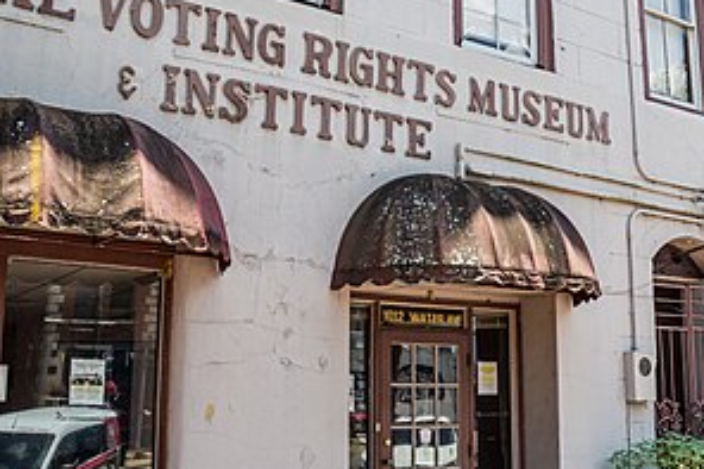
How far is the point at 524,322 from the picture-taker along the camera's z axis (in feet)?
31.7

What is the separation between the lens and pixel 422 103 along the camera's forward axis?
8.72m

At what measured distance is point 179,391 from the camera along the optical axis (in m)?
7.21

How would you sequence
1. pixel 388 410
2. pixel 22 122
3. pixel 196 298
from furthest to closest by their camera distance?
pixel 388 410, pixel 196 298, pixel 22 122

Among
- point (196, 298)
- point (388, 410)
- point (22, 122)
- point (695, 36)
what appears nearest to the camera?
point (22, 122)

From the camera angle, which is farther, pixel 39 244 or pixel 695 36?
pixel 695 36

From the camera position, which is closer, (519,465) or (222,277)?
(222,277)

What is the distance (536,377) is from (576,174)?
1.98m

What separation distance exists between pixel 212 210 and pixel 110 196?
96 cm

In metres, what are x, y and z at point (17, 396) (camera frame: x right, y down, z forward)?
(-2.12, 1.03, 6.75)

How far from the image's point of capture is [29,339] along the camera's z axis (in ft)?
22.4

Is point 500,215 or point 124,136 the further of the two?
point 500,215

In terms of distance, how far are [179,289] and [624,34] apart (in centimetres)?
575

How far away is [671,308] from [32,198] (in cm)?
716

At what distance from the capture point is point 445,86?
889cm

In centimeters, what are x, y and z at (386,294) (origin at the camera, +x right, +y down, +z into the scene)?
(31, 52, 887)

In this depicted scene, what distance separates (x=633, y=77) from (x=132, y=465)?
21.0ft

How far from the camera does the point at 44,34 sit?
6.97 meters

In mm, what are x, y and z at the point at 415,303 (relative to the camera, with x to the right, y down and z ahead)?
(577, 620, 9150)

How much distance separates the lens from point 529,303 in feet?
31.6

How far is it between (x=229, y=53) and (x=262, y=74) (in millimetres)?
307

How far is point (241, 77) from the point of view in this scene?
7737 mm

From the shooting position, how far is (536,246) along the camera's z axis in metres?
8.03
